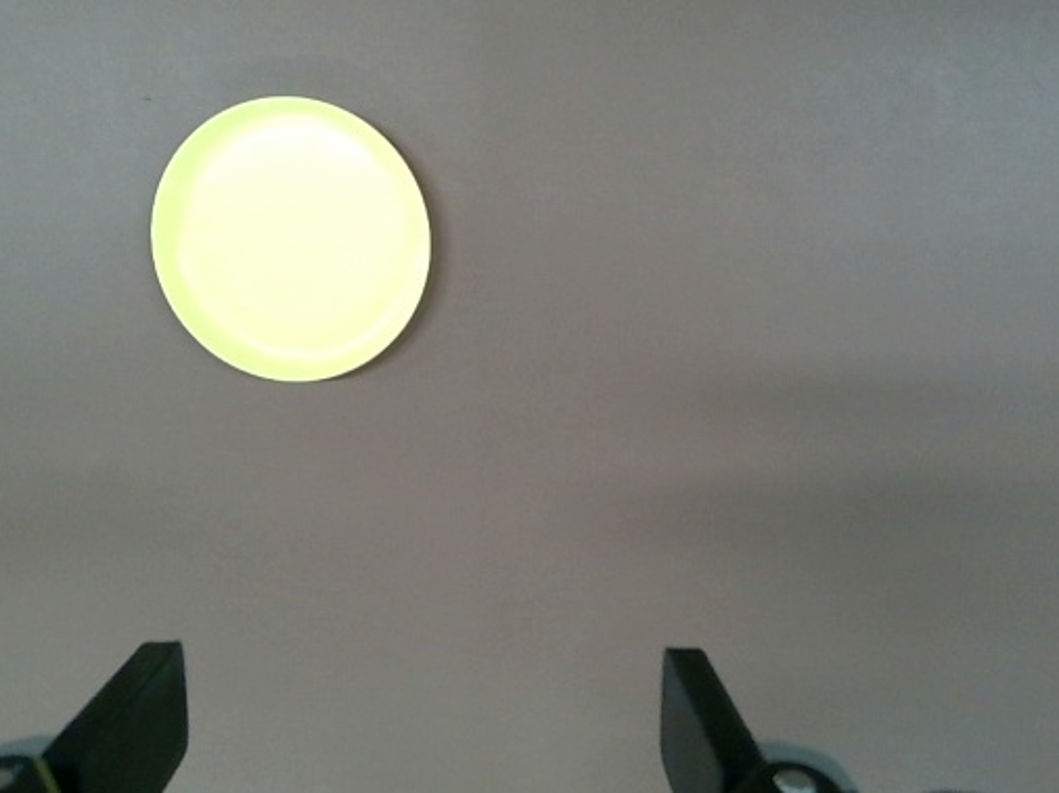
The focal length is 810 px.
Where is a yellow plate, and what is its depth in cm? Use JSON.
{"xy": [287, 218], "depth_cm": 53.0}
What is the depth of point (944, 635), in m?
0.570
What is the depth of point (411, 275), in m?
0.529
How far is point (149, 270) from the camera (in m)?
0.547
